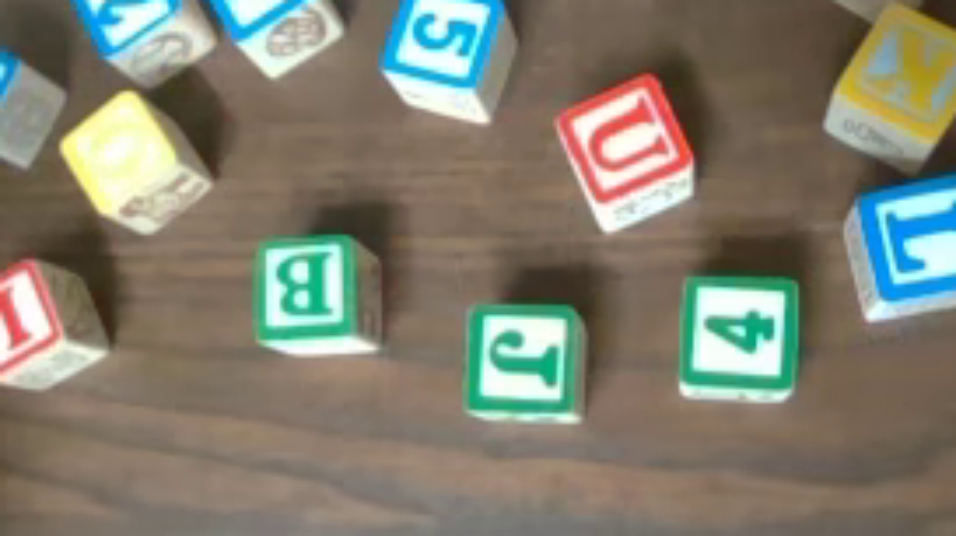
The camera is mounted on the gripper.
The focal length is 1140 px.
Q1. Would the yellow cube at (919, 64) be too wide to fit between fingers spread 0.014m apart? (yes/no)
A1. yes

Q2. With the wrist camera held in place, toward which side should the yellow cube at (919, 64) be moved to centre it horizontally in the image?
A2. left

